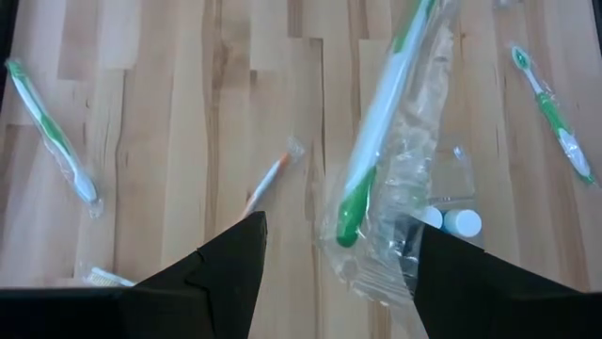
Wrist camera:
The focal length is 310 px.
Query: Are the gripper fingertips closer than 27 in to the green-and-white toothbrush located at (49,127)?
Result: Yes
